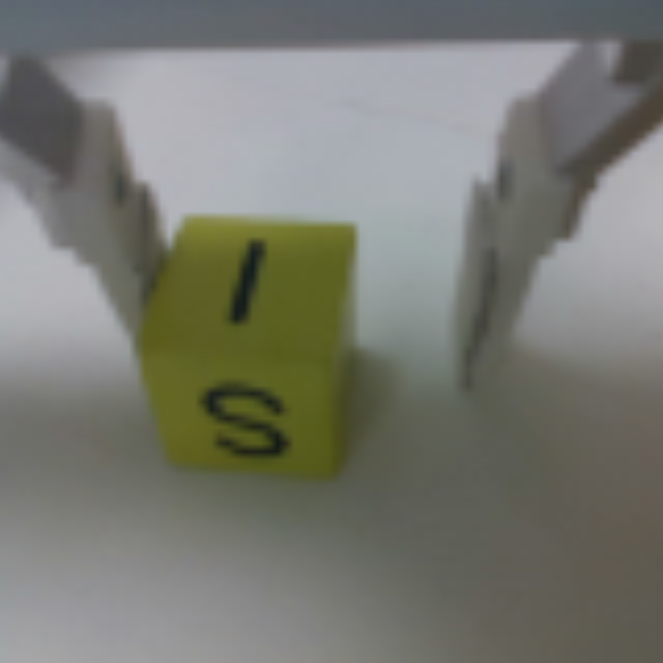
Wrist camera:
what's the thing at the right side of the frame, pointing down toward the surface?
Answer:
It's one of the gripper's fingers, light grey with a flat pad at the tip.
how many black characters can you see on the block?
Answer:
Two
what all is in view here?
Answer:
A yellow cube with black markings on a whitish surface, with two grey gripper fingers around it and a blue-grey strip along the top edge.
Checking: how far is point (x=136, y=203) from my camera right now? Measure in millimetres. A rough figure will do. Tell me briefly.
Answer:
154 mm or so.
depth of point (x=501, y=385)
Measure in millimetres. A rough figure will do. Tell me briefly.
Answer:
Close to 183 mm.
